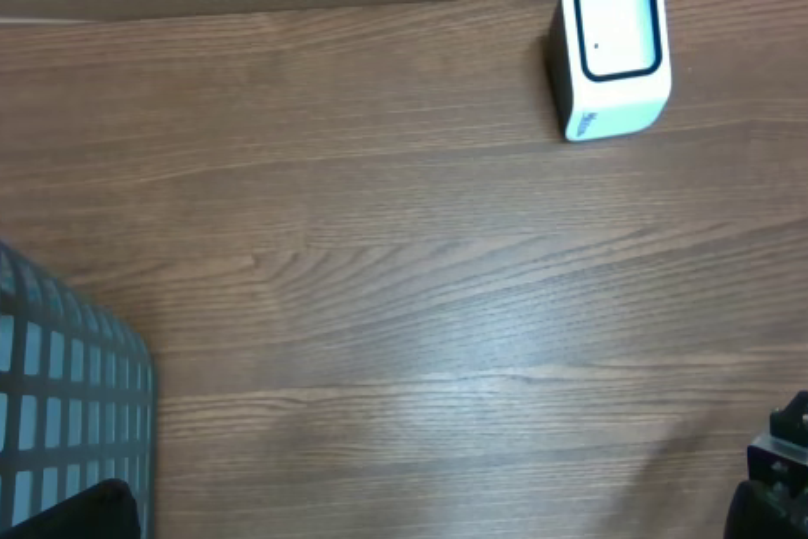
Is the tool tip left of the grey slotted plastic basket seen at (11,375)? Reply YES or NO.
NO
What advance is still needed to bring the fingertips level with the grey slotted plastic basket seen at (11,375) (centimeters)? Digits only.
14.8
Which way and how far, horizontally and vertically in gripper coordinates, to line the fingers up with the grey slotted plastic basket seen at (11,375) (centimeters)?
18.9 left, 6.8 down
